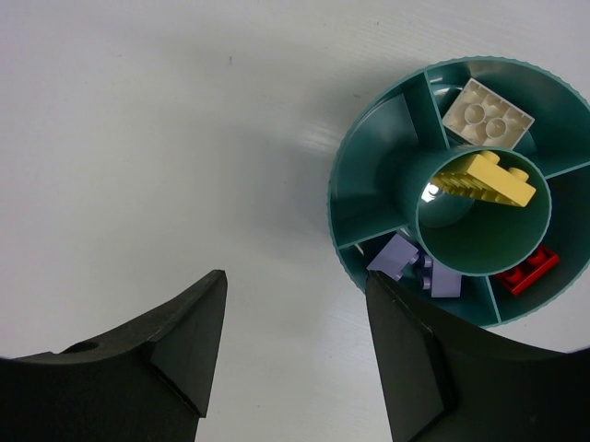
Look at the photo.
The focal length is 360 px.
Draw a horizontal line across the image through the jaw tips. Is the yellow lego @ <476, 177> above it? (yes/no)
yes
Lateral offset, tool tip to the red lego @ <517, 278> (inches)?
right by 5.1
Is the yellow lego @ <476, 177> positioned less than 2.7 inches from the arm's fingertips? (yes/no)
no
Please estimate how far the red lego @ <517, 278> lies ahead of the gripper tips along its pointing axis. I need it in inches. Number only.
1.2
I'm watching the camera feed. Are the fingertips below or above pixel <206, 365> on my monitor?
above
